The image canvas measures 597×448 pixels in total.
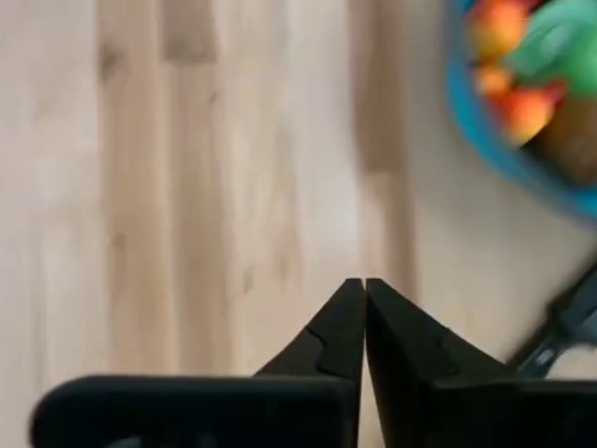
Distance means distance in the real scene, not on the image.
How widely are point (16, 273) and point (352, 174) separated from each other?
23.7cm

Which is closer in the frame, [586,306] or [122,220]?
[586,306]

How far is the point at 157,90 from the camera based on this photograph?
28.7cm

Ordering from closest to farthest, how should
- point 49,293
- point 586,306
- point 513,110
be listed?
1. point 513,110
2. point 586,306
3. point 49,293

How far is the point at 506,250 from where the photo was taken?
24.3 centimetres

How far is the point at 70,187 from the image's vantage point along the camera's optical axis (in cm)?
28.4

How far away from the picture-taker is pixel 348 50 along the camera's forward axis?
0.291m

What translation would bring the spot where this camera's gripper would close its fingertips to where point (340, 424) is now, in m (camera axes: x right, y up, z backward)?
(-0.014, 0.001, 0.071)

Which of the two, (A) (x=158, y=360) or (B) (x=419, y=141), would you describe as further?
(A) (x=158, y=360)

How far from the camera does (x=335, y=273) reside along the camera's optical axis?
288mm

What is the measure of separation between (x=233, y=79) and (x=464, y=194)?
17.6cm

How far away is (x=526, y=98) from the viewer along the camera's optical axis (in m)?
0.195

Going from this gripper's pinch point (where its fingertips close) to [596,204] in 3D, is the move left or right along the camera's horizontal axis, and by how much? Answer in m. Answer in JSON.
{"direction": "right", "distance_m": 0.130}

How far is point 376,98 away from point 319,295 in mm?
148

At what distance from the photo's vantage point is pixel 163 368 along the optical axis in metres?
0.284

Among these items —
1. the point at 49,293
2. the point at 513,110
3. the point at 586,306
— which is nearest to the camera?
the point at 513,110

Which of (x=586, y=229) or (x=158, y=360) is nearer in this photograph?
(x=586, y=229)

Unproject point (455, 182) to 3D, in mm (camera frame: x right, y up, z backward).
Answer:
(97, 26, -242)

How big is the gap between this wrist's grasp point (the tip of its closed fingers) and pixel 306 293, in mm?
182

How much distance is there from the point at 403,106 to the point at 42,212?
24.8 cm

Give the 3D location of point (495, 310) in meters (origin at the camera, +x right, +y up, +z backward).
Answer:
(0.122, -0.054, -0.242)

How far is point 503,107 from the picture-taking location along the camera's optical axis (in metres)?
0.199

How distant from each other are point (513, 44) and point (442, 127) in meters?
0.058

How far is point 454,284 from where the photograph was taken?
24.2cm

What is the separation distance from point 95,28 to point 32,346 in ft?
0.721

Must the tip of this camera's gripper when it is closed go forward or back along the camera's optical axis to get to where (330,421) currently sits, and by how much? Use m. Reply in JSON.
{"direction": "back", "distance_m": 0.072}

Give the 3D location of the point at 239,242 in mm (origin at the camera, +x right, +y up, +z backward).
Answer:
(-41, -13, -287)
